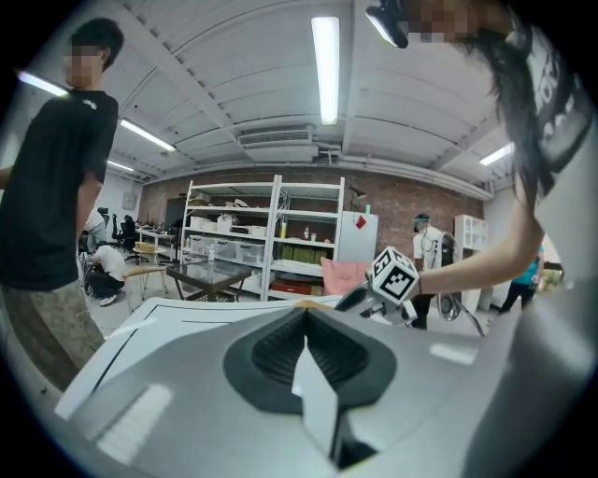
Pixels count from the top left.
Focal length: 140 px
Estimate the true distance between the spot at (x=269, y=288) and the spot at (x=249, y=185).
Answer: 1.8 m
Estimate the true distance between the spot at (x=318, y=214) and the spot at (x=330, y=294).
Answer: 1.2 m
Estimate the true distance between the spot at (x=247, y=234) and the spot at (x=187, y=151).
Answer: 3.0 m
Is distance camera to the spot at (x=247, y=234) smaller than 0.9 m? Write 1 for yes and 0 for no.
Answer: 0
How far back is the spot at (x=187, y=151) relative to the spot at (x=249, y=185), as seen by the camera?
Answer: 0.4 m
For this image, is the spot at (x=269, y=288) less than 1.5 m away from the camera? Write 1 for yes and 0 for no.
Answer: 0
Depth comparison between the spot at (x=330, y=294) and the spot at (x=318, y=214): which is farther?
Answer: The spot at (x=318, y=214)
